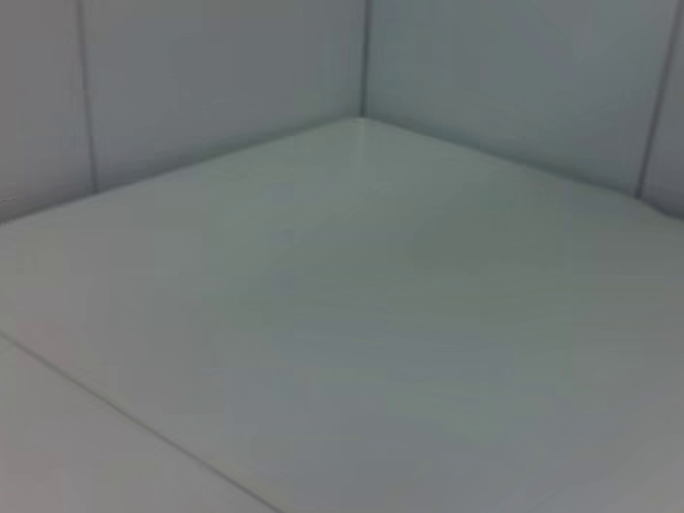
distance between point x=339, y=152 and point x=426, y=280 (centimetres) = 32.6
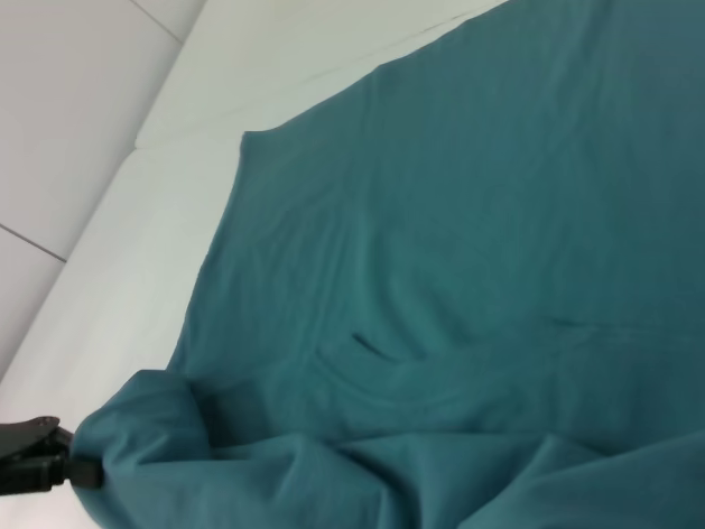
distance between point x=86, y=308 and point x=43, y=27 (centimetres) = 42.2
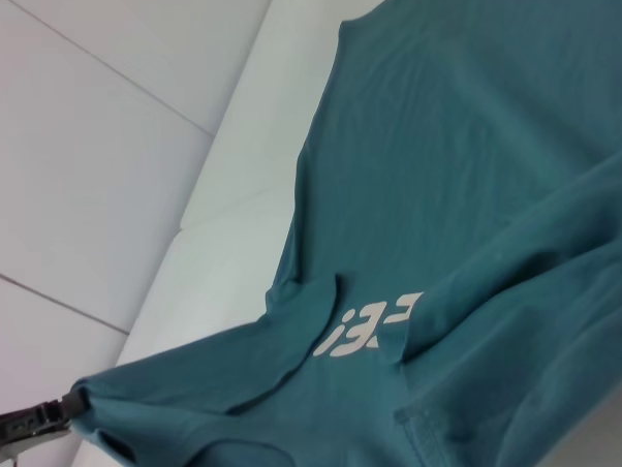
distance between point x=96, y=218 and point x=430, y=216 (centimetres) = 67.2
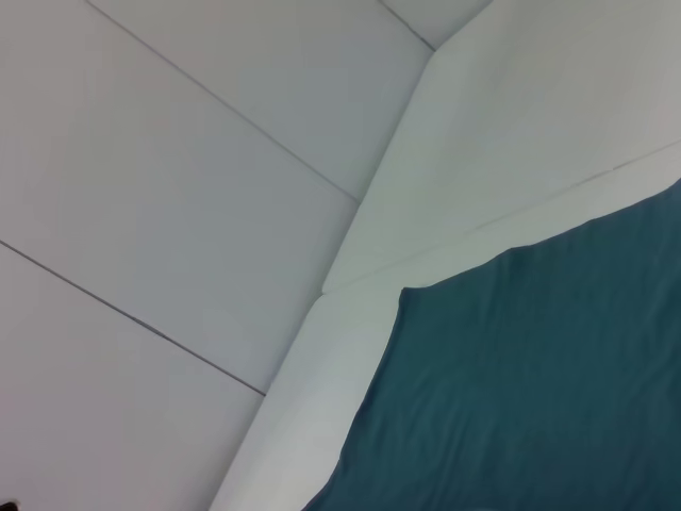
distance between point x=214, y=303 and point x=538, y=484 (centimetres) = 69.3
